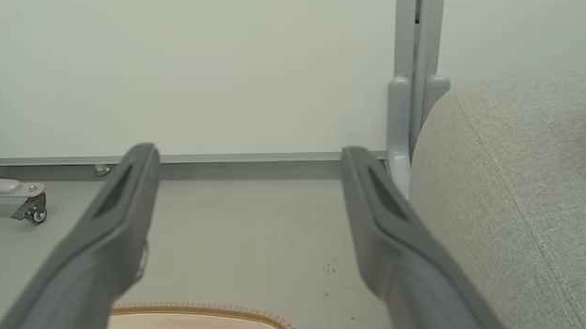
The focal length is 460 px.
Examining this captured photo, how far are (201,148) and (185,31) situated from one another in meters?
0.258

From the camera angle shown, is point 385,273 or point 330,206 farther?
point 330,206

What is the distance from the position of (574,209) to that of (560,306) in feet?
0.269

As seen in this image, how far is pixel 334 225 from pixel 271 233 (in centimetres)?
11.8

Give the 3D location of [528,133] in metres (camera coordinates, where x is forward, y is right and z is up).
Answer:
(0.457, 0.217, 0.030)

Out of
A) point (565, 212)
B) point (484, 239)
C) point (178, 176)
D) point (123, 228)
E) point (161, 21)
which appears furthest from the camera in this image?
point (178, 176)

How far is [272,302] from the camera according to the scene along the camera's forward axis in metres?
0.734

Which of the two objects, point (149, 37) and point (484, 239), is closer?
point (484, 239)

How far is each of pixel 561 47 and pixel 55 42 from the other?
93.1 cm

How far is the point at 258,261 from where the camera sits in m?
0.813

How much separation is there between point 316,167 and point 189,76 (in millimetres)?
350

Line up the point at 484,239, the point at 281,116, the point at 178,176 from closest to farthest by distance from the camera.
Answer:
the point at 484,239 → the point at 281,116 → the point at 178,176

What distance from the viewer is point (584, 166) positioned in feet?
1.308

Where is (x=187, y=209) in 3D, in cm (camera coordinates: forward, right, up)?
(94.4, -22.1, -9.4)

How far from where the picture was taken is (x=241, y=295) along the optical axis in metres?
0.750

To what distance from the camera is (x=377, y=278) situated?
0.303 feet

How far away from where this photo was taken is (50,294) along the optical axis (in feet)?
0.223

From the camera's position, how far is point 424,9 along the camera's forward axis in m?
0.800

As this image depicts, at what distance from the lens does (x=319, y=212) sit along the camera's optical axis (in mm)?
916

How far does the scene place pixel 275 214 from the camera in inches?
35.91

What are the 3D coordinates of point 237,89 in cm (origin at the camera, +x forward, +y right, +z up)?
(89.2, -11.0, 14.8)

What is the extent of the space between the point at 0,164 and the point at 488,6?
1087 millimetres

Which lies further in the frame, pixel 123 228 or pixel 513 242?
pixel 513 242
